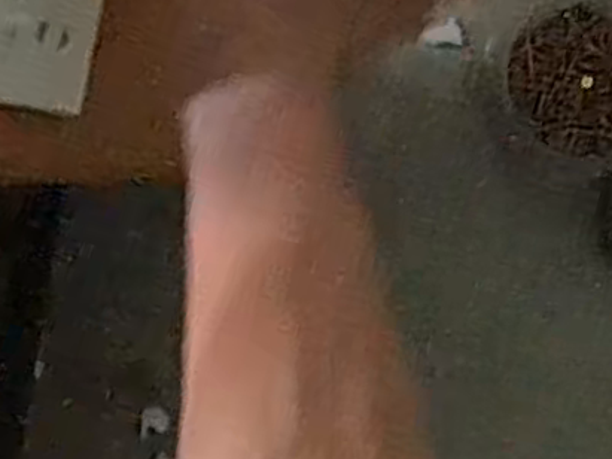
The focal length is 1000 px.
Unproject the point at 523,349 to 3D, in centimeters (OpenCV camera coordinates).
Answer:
(17.0, 9.4, 77.3)

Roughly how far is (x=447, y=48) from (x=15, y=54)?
529mm

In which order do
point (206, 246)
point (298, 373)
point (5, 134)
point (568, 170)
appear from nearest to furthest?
point (298, 373)
point (206, 246)
point (5, 134)
point (568, 170)

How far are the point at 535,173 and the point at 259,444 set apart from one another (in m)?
0.57

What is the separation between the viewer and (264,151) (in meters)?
0.27

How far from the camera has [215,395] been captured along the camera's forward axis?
254 mm

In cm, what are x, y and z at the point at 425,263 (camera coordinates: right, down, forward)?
(9.3, 2.6, 77.8)

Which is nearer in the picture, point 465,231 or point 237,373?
point 237,373

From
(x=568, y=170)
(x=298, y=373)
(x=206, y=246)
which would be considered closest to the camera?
(x=298, y=373)

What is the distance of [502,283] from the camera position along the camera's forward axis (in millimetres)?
773

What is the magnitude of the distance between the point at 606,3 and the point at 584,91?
66 millimetres

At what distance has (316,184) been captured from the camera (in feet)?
0.89

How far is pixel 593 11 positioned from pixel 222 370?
567 mm

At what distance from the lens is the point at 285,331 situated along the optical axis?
0.25 m

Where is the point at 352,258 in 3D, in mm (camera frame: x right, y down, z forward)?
(12, 8, 269)

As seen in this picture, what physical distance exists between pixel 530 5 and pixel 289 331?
1.929ft

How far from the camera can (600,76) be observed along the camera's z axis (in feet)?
2.44

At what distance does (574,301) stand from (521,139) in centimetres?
13.5

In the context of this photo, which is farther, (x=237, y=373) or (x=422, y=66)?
(x=422, y=66)

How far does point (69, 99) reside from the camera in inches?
13.89

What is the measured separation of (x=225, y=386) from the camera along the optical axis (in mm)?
253

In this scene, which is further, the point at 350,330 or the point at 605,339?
the point at 605,339

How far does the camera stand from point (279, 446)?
0.772 ft
